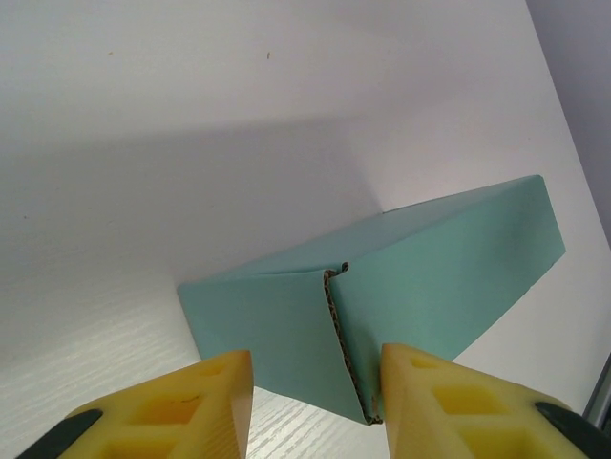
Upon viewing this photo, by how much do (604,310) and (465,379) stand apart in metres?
0.62

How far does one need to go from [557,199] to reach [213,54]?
19.41 inches

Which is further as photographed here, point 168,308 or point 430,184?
point 430,184

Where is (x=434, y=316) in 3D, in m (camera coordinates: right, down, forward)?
(0.042, 0.028, 0.120)

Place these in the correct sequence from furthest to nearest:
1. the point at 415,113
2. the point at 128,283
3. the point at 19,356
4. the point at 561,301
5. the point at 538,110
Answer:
the point at 538,110
the point at 561,301
the point at 415,113
the point at 128,283
the point at 19,356

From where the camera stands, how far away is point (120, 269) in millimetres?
158

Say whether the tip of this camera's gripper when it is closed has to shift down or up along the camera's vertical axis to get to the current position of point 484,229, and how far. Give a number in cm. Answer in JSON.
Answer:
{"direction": "up", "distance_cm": 3.5}

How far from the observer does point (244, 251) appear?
19.6 cm

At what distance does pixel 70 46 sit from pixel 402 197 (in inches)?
8.90

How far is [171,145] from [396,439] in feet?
0.52

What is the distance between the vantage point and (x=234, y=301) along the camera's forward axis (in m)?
0.14

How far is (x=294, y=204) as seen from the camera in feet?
0.73

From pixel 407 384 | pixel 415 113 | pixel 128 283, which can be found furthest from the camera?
pixel 415 113

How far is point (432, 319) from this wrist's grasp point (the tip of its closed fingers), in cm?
4.7

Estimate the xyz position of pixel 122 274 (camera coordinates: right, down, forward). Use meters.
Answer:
(-0.076, 0.019, 0.158)

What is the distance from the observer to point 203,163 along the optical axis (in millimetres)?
192

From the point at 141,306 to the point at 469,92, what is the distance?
386mm

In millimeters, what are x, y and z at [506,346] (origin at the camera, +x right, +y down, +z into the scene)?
(188, 107, 341)

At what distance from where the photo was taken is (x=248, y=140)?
21.1 cm

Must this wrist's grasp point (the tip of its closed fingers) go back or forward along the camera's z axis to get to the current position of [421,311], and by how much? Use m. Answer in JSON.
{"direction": "forward", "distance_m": 0.023}

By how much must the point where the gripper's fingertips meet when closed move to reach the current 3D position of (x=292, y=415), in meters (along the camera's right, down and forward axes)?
(-0.007, 0.062, 0.101)

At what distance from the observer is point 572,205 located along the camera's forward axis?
0.54 metres

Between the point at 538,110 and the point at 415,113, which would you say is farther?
the point at 538,110

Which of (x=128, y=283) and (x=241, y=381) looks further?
(x=128, y=283)

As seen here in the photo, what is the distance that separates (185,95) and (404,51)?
0.23 m

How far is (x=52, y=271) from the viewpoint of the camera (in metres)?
0.14

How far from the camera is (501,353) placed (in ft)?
1.10
